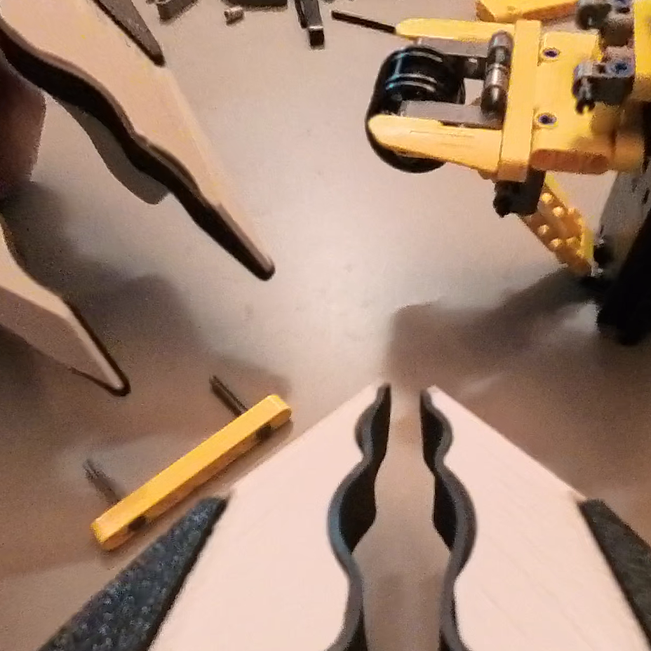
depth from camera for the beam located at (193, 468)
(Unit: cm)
18.2 centimetres.
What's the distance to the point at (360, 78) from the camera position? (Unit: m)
0.329 metres.
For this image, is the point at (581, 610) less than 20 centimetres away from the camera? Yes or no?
Yes.
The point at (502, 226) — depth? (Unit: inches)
9.9 inches.
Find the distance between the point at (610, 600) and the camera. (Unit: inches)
2.6 inches.
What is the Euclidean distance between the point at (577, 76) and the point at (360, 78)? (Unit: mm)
186 millimetres.
